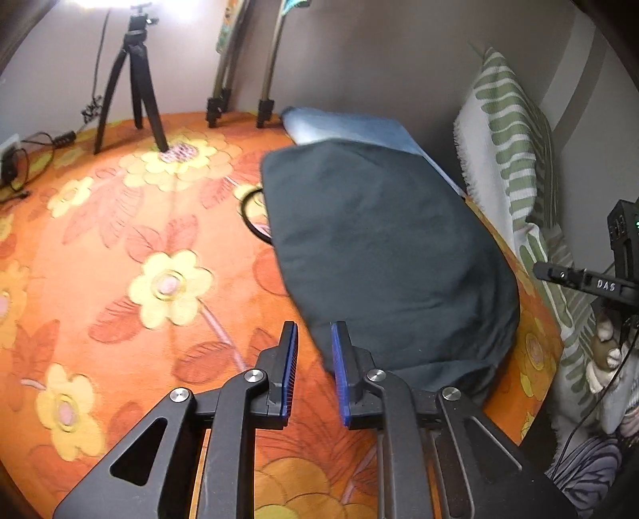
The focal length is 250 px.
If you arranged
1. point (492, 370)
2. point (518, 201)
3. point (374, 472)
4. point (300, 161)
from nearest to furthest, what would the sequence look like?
point (374, 472) < point (492, 370) < point (300, 161) < point (518, 201)

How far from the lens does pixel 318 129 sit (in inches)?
13.46

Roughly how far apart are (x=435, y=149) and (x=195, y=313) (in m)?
0.748

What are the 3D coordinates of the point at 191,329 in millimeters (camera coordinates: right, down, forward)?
(-81, 43, 143)

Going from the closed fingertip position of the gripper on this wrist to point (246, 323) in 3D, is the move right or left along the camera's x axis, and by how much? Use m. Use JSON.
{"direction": "left", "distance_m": 0.046}

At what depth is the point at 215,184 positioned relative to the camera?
0.237 metres

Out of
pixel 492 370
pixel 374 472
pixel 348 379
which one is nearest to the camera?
pixel 348 379

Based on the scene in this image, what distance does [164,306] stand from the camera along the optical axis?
145 mm

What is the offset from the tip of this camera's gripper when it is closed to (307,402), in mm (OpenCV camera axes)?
(-5, 51, 6)

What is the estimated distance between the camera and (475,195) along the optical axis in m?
0.487

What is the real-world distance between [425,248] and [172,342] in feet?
0.675

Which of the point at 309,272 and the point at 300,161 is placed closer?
the point at 309,272

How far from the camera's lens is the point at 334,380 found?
150mm

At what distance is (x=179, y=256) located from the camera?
6.83 inches

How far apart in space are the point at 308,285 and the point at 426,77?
0.592 meters

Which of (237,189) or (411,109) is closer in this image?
(237,189)

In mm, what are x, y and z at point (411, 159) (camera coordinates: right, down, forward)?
(121, -132, 272)

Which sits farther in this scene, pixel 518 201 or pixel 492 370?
pixel 518 201

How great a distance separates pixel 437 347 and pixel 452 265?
78 mm

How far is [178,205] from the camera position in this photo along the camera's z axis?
0.206 metres

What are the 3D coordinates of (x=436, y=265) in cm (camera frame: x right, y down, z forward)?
(10.0, 0.1, 18.7)

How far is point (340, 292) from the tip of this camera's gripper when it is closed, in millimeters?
44

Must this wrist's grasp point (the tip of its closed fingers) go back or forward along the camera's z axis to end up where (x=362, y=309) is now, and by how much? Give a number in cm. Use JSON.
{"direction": "forward", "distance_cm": 3.1}

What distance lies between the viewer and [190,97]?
331 mm

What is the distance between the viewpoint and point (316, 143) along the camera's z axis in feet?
0.789

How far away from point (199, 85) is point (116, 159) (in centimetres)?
21.5

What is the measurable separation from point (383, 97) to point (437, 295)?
49.7 cm
